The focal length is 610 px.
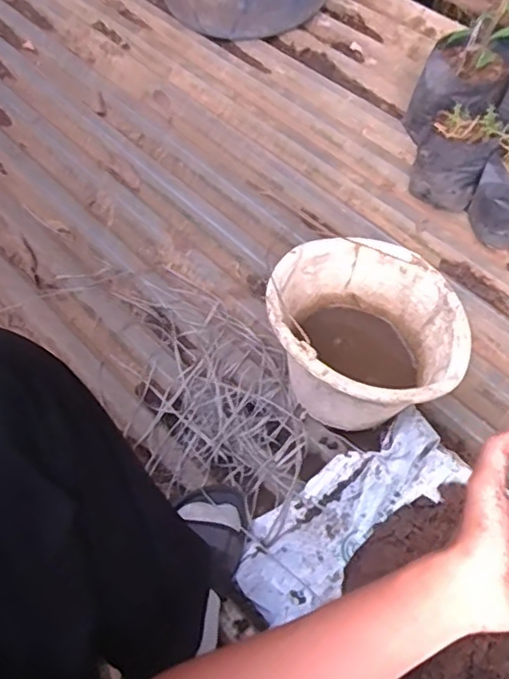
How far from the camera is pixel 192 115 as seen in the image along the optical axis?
120.1 cm

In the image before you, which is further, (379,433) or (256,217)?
(256,217)

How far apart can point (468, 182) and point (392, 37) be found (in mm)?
510

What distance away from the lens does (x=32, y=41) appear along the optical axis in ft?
4.346

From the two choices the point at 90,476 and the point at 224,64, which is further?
the point at 224,64

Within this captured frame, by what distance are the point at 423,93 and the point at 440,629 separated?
918mm

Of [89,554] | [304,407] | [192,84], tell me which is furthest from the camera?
[192,84]

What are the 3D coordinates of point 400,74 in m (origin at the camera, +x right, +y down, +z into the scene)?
(0.295, -0.534, 1.271)

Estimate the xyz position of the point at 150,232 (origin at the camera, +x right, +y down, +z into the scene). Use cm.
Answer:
(-17.8, -18.3, 105.3)

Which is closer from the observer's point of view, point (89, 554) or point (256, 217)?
point (89, 554)

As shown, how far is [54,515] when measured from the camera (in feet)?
1.184

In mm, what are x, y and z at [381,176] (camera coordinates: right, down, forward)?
(228, -293, 1121)

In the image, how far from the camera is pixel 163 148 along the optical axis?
1157mm

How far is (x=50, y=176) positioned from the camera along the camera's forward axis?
3.700 feet

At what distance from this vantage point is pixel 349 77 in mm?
1281

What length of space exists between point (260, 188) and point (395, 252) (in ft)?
1.242

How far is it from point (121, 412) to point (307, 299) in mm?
301

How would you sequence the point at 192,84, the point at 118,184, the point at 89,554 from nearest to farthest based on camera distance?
the point at 89,554 < the point at 118,184 < the point at 192,84

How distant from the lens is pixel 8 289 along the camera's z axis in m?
0.980

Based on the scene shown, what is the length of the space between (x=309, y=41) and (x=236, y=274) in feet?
2.044

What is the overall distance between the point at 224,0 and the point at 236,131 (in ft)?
0.890

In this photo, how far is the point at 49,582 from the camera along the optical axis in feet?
1.188

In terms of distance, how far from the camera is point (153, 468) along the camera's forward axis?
31.90 inches
